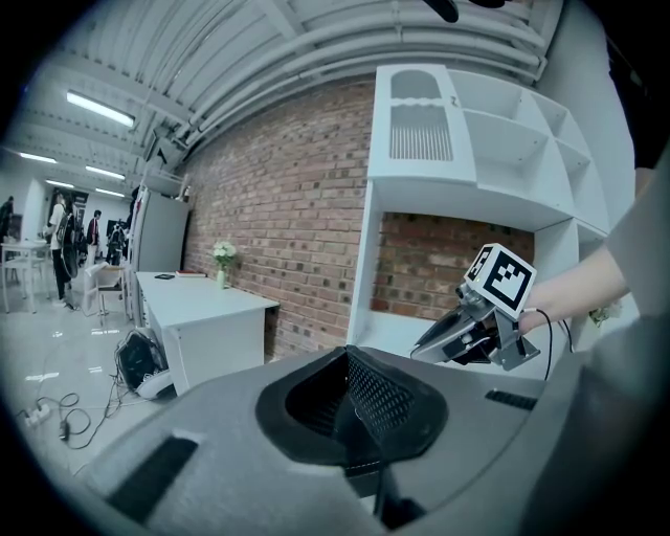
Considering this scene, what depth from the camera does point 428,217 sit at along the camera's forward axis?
0.615 metres

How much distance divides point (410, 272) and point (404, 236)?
0.528 ft

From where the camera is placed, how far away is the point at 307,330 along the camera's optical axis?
80.5 centimetres

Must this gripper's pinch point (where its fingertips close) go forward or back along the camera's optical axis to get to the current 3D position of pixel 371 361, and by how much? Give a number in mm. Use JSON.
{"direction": "back", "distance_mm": 26}

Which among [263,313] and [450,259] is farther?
[263,313]

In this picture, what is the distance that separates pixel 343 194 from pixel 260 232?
0.580 meters

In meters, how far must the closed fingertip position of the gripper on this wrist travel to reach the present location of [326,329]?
0.710

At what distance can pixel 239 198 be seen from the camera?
3.430 feet

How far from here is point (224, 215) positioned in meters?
1.107

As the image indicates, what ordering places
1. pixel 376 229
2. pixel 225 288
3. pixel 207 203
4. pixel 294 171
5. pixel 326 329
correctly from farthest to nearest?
pixel 207 203
pixel 225 288
pixel 294 171
pixel 326 329
pixel 376 229

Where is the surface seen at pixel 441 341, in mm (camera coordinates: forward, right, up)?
(172, 131, -95)

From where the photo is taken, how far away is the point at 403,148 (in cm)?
36.7

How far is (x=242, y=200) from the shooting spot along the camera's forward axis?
1029 millimetres

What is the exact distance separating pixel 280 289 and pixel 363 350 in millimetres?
849

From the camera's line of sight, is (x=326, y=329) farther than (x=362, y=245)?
Yes

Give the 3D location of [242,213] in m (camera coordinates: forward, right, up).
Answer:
(1.019, -0.710, 0.406)

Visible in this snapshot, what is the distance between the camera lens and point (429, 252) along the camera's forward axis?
0.614m

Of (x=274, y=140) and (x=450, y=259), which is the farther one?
(x=274, y=140)

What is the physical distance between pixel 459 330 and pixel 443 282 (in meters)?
0.515

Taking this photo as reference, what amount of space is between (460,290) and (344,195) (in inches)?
27.60

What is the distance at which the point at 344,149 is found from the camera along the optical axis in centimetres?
75.9

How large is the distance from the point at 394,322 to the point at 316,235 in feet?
1.816

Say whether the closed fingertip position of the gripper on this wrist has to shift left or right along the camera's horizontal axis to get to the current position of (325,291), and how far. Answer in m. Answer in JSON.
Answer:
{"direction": "left", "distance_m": 0.079}

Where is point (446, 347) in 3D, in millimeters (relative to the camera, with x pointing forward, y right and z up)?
(168, 137, -101)

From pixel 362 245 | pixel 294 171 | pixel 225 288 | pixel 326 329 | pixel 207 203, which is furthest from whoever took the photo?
pixel 207 203

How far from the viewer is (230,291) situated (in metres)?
0.904

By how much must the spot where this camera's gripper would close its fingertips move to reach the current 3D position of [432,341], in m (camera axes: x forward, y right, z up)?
(0.077, 0.119, -0.047)
